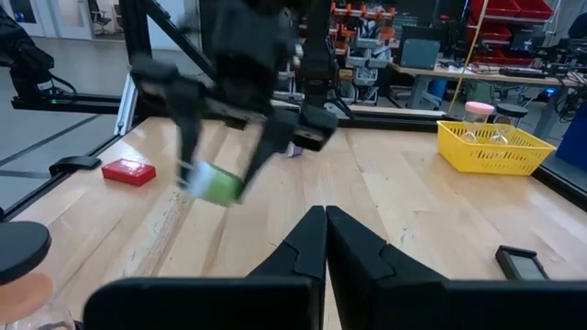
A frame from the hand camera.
Looking at this picture, how long is the red block near (x=131, y=172) (mm)? -> 67
